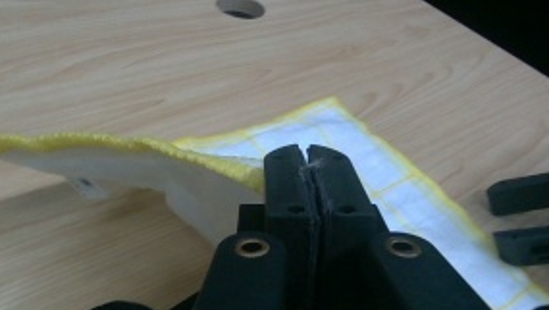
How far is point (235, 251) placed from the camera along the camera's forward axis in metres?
0.070

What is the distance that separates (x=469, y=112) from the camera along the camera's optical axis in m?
0.370

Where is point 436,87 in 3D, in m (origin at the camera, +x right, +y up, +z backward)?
(0.149, 0.062, -0.391)

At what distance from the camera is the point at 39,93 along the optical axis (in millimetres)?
279

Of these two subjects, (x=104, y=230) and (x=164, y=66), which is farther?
(x=164, y=66)

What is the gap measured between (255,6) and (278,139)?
0.214 metres

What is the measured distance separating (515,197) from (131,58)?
292mm

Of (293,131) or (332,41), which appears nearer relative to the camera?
(293,131)

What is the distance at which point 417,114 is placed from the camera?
352 mm

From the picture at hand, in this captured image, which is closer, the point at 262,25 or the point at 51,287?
the point at 51,287

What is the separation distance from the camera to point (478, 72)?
429mm

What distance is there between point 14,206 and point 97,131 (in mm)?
69

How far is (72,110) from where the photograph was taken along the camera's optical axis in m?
0.273

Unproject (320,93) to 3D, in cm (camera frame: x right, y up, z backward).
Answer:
(3.7, 5.0, -34.5)

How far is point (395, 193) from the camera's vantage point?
278 millimetres

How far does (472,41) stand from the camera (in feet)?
1.572

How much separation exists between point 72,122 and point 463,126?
0.301 metres

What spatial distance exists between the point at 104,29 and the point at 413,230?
0.941 feet

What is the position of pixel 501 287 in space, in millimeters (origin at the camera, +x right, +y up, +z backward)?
(131, -77, -241)

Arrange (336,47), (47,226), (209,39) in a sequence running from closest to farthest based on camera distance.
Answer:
(47,226) < (209,39) < (336,47)

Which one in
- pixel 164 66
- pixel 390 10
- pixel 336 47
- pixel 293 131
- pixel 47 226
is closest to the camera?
pixel 47 226

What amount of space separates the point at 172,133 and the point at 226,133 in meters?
0.036

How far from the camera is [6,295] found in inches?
7.18
